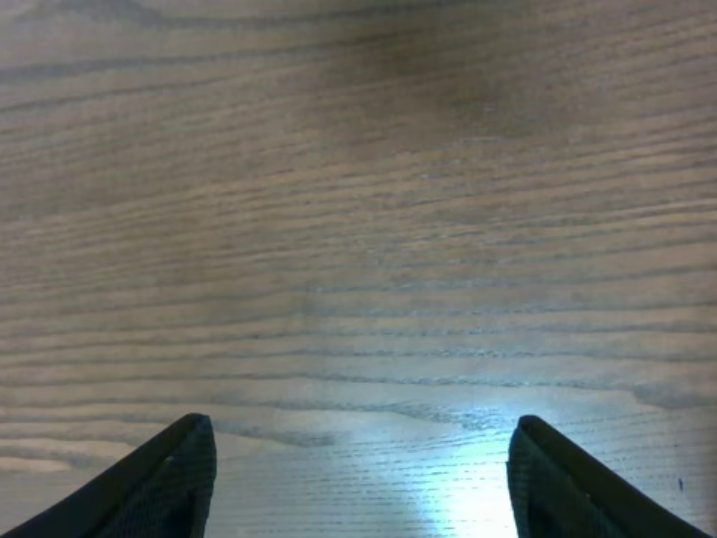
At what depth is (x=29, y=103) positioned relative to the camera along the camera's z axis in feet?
0.847

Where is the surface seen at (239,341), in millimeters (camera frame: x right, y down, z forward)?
(-62, 37, 251)

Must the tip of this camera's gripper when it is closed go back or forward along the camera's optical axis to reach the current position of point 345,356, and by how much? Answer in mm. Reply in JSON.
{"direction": "forward", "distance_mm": 148}

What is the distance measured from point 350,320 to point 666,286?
145mm

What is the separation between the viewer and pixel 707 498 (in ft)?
0.728

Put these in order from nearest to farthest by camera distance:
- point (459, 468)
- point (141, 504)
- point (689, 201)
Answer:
1. point (141, 504)
2. point (689, 201)
3. point (459, 468)

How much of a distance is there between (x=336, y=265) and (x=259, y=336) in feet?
0.182

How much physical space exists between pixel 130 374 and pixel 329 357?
0.112 metres

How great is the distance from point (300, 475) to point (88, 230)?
6.80 inches

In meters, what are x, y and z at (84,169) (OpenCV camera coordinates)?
(-0.146, -0.053, 0.257)

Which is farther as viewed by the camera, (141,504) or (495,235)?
(495,235)

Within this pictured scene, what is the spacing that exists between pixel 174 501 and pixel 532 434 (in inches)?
2.41

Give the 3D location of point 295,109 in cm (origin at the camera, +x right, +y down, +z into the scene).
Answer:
(-3.1, -7.7, 23.6)

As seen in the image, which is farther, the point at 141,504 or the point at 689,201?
the point at 689,201

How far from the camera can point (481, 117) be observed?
0.222m

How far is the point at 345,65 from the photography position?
0.754ft

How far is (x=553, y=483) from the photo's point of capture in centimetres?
7.4

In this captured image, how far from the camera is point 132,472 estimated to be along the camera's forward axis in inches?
2.70

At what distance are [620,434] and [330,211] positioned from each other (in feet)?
0.565

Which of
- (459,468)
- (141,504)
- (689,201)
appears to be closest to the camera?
(141,504)

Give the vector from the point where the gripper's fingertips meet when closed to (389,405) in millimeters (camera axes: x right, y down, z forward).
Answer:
(16, 34, 147)

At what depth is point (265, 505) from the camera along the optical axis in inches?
10.16

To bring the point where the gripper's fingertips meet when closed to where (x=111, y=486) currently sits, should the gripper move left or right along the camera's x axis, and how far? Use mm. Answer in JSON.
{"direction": "left", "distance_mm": 32}

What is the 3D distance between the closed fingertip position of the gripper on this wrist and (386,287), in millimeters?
144

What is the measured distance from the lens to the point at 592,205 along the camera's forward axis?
0.716ft

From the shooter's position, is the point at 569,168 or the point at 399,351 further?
the point at 399,351

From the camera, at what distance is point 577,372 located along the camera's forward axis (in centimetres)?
22.6
